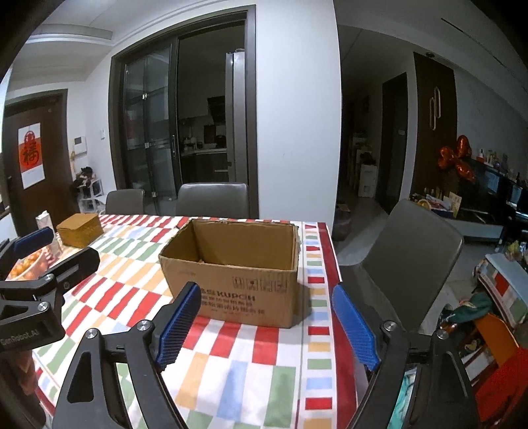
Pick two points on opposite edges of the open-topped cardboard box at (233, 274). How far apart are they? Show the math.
Physical size ≈ 20.2 cm
Edges: (232, 322), (236, 220)
Size in pixels = √((236 − 232)² + (322 − 220)²) = 102 px
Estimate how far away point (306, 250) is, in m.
0.586
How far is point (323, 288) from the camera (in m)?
0.436
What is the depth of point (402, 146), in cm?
220.1
